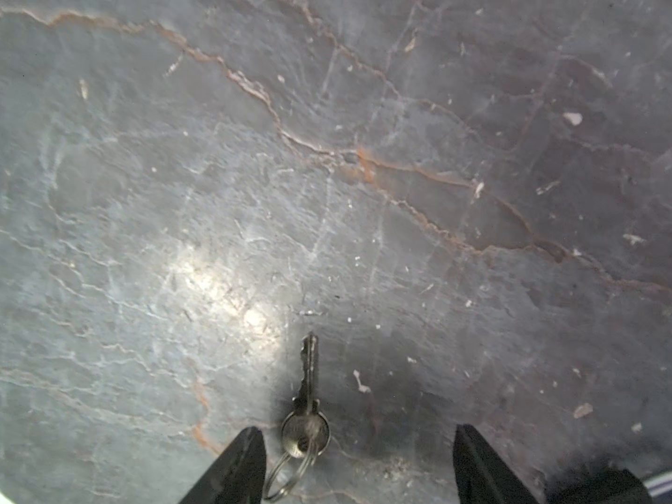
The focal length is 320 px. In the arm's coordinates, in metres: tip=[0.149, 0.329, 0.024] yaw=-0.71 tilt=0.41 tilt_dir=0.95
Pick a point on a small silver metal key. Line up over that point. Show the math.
Small silver metal key: at (306, 425)
Going straight down, the gripper lands at: (357, 424)
Gap right in the picture ≈ -0.018 m
Gap up in the picture ≈ 0.000 m
Picture right, in the arm's axes = (cos(yaw), sin(yaw)) = (cos(-0.71), sin(-0.71)) = (0.758, -0.652)
Picture up, in the arm's axes = (-sin(yaw), cos(yaw)) = (0.652, 0.758)
Move = gap right × picture right + gap up × picture up = -0.018 × (0.758, -0.652) + 0.000 × (0.652, 0.758) = (-0.014, 0.012) m
Target = tip + move = (0.149, 0.329) + (-0.014, 0.012) = (0.135, 0.341) m
Distance to move = √((-0.014)² + 0.012²) = 0.018 m
Lined up to begin with (within 0.02 m)? 0.018 < 0.02, so yes
